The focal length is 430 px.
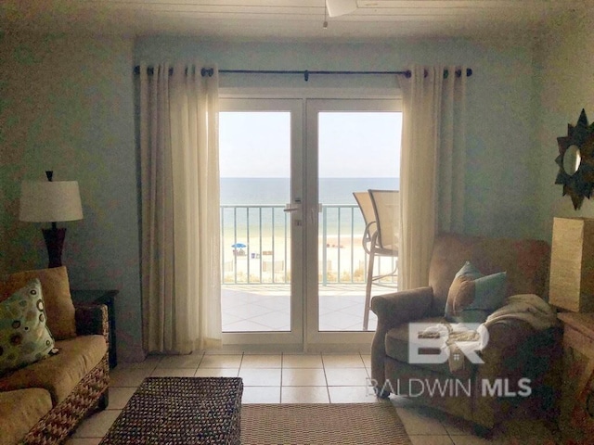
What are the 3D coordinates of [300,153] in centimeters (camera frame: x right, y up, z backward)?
(3, 54, -336)

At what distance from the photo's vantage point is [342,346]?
348cm

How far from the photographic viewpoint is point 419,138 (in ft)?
10.6

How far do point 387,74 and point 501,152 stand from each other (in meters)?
1.07

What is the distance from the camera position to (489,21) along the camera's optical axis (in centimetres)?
292

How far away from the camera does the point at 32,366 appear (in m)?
2.07

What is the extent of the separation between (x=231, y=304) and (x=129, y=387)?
1.00 m

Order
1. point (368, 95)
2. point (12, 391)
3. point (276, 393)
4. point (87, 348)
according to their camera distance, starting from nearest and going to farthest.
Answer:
point (12, 391), point (87, 348), point (276, 393), point (368, 95)

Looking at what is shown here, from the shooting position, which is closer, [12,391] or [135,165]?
[12,391]

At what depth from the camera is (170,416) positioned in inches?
70.1

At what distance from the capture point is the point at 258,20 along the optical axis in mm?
2916

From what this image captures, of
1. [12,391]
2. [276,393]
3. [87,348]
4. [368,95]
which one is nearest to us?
[12,391]

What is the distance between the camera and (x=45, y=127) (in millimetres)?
3168

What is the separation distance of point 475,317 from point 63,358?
7.42ft

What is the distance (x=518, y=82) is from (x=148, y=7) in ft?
8.83

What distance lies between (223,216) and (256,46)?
132cm

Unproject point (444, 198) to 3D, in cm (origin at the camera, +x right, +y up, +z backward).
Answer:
(111, 18, -327)

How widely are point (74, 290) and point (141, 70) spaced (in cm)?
167

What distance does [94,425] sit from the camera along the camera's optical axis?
243 cm

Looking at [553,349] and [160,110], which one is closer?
[553,349]

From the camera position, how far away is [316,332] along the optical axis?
3.48 meters

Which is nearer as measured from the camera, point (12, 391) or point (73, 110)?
point (12, 391)

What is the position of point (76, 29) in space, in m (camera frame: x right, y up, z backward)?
(-1.52, 1.34, -3.00)
